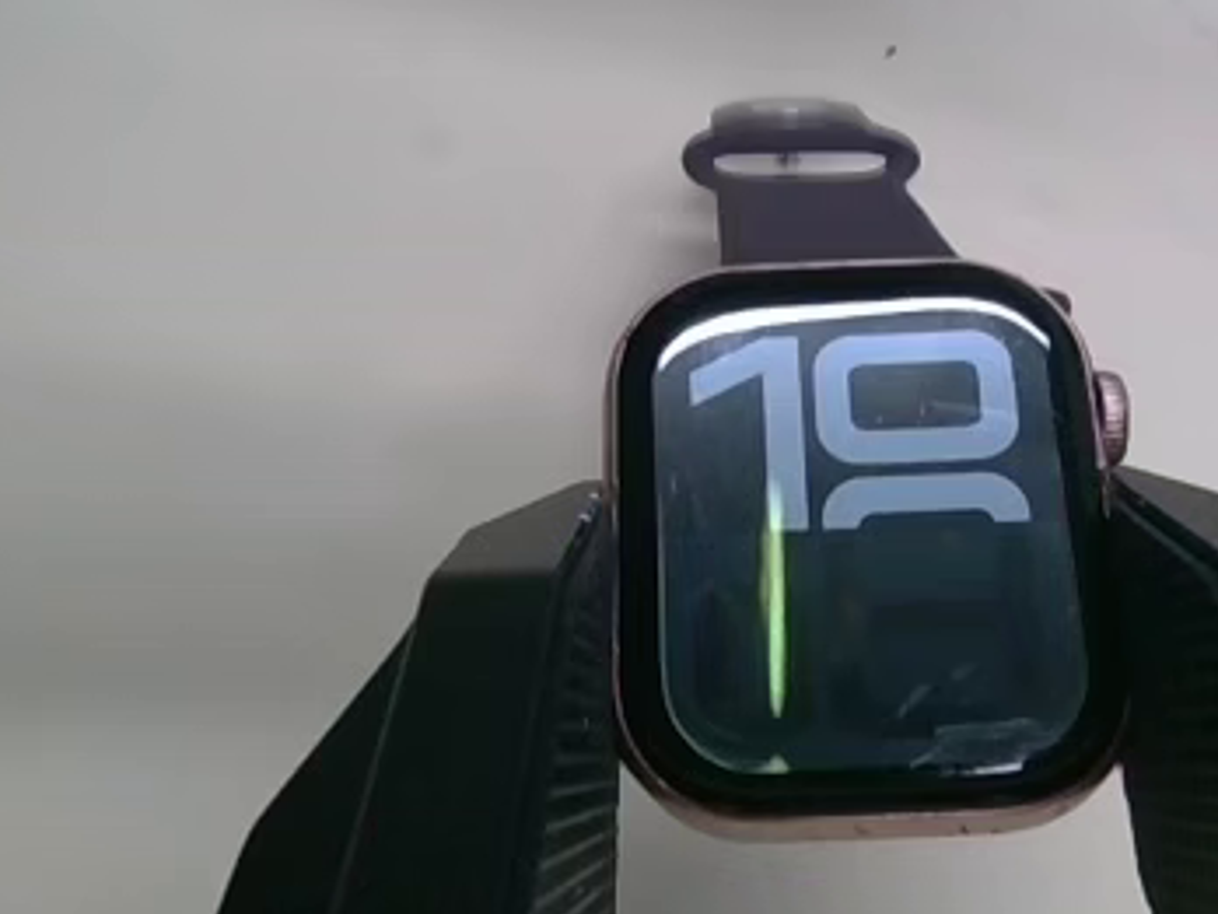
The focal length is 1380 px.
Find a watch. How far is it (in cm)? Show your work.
Pixel: (866, 432)
Opposite edges: (610, 469), (1114, 469)
Apparent size = 1114 − 610 = 504 px
Physical size ≈ 3.5 cm
Distance = focal length × physical size ÷ apparent size = 1380 × 3.5 ÷ 504 = 9.6 cm
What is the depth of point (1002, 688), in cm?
8.9
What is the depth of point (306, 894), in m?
0.062
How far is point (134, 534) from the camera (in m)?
0.153
